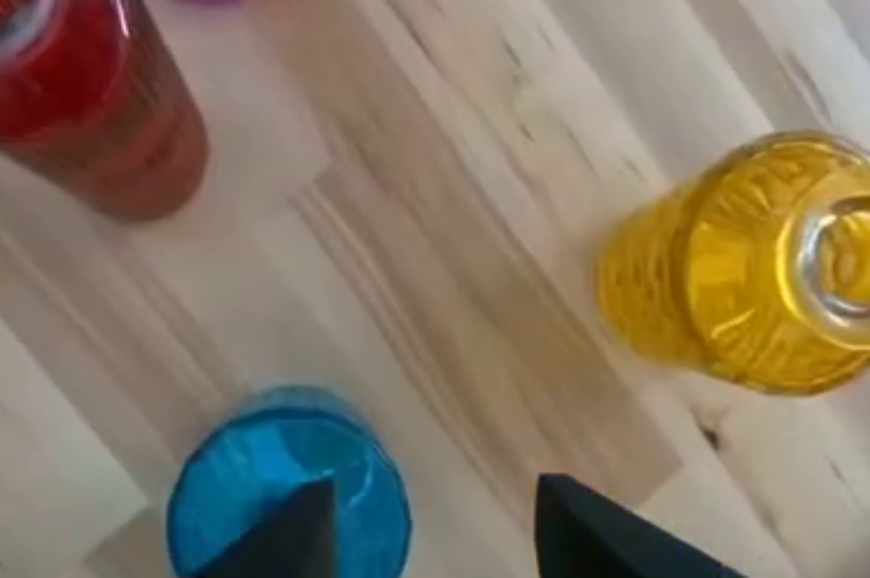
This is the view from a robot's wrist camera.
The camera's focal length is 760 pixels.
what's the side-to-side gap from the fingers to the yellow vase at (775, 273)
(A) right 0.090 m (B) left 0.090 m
A

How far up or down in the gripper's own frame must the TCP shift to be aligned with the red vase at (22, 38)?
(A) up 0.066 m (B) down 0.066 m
A

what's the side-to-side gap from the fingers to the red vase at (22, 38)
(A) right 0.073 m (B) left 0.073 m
B

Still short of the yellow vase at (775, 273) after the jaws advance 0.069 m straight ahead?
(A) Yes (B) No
A

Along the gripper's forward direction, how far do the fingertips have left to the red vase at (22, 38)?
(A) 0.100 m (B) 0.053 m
B

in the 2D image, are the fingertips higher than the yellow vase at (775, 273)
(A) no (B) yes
A

